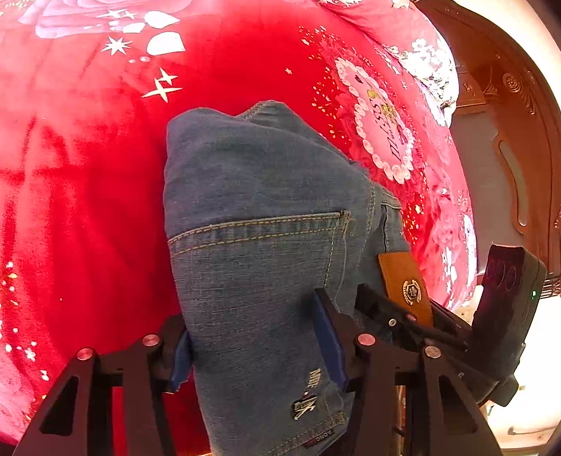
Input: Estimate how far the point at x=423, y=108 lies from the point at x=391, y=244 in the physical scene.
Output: 64.9cm.
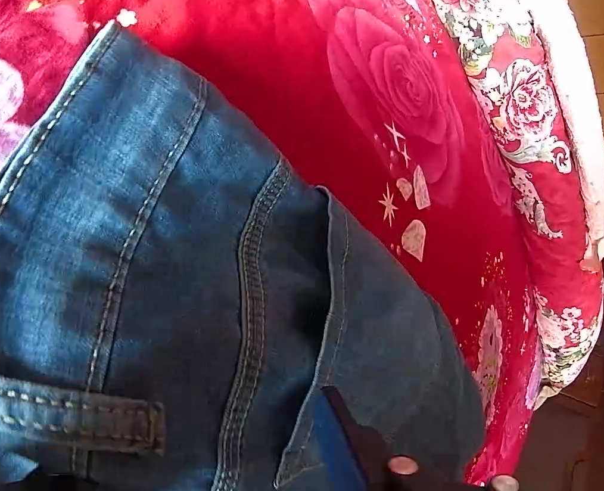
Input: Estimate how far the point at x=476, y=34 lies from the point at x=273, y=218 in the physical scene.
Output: 53.4cm.
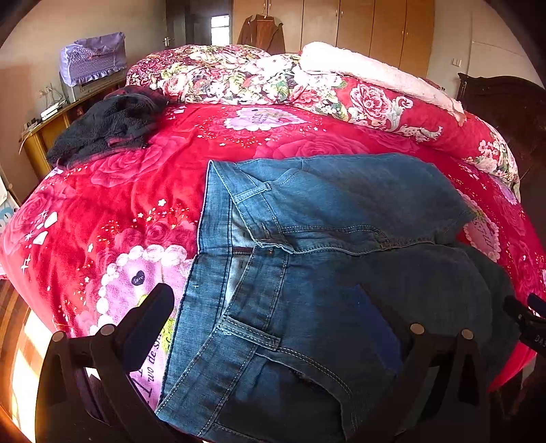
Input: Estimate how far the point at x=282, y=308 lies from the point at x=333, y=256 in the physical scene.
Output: 8.3cm.
